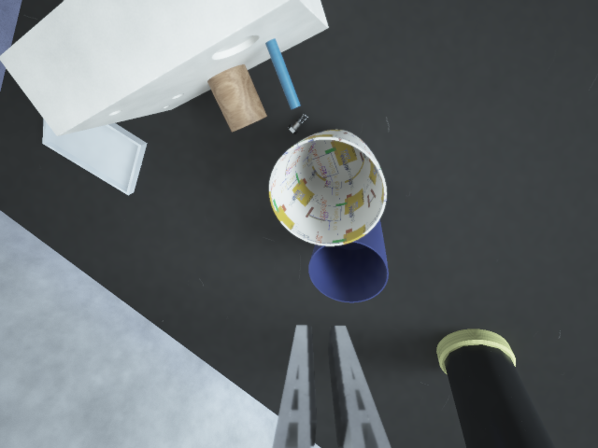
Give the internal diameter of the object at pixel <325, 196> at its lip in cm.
8 cm
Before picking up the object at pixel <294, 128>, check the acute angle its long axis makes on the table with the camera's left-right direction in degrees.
47 deg
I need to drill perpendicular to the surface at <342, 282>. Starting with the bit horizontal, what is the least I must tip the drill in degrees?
1 deg
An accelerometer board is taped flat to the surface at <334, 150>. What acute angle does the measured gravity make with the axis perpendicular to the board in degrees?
0 deg
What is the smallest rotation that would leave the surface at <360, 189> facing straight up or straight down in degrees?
80 deg
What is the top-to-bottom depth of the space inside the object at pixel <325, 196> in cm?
10 cm
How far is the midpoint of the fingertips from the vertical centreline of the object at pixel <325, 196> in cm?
2 cm
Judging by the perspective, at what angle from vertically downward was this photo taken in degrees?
32 deg
